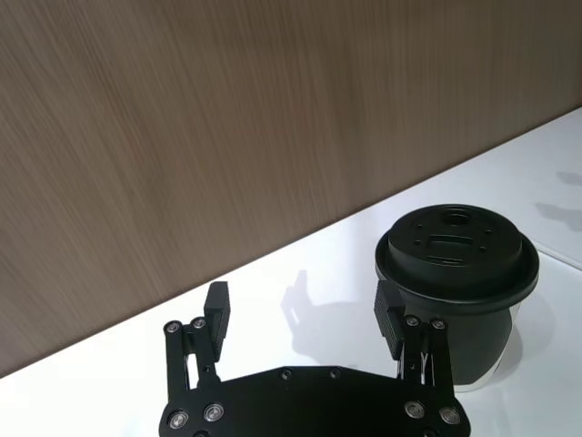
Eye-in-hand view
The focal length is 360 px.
Question: Depth of the surface at (471, 189) from the viewer? Answer in a sentence.
Answer: It's 44.7 centimetres away.

Question: Give me the depth of the surface at (463, 134). Answer in a sentence.
Answer: The surface at (463, 134) sits about 50.3 centimetres away.

Question: Tell me the distance from the viewpoint to the surface at (286, 217). Answer in a sentence.
Answer: The depth is 42.2 centimetres.

Question: Need to know the nearer one: the surface at (500, 370) or the surface at (268, 421). Tell me briefly.
Answer: the surface at (268, 421)

Question: Pick the farther one: the surface at (382, 59) or the surface at (567, 345). Answer in a sentence.
Answer: I think the surface at (382, 59).

